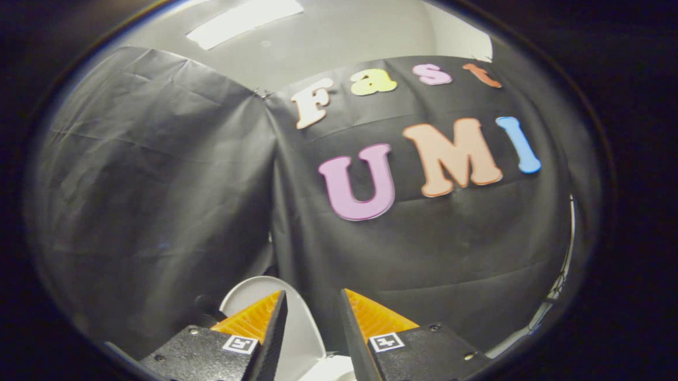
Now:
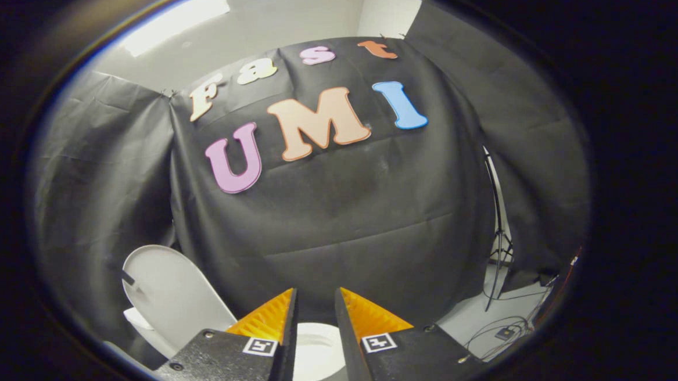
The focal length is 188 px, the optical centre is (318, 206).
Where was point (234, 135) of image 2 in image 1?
[360, 154]
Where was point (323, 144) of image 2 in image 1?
[463, 182]
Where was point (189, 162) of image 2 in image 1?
[294, 175]
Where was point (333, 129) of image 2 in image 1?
[471, 167]
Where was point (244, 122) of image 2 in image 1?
[374, 141]
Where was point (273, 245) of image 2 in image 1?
[392, 284]
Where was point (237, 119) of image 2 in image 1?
[363, 136]
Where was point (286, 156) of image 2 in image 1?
[426, 191]
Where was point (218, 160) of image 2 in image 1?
[336, 180]
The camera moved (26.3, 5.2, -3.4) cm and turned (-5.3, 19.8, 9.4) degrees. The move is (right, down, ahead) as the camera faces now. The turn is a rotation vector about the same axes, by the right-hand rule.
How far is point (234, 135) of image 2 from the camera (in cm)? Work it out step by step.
In image 1: (360, 154)
Lens distortion: too large to triangulate
Depth ≈ 73.6 cm
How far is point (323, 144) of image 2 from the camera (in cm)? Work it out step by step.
In image 1: (463, 182)
Lens distortion: too large to triangulate
Depth ≈ 67.8 cm
